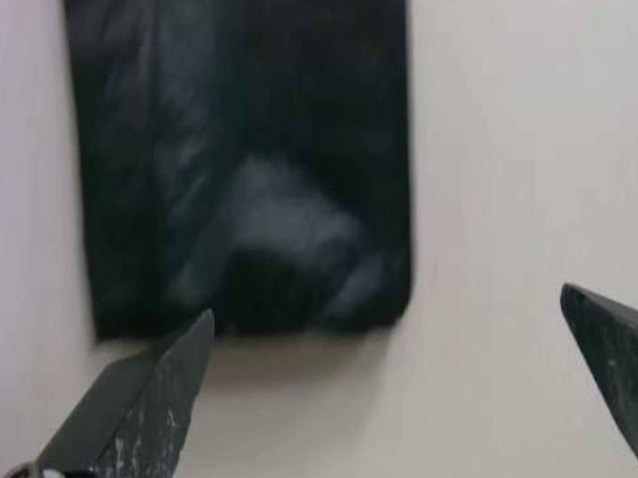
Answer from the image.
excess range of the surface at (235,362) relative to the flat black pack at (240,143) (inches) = 3.1
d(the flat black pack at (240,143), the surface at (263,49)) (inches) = 2.7
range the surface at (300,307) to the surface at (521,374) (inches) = 10.7
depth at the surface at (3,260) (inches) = 19.2
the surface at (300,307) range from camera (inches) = 16.2
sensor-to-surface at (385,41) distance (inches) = 15.9
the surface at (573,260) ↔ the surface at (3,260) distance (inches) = 24.7
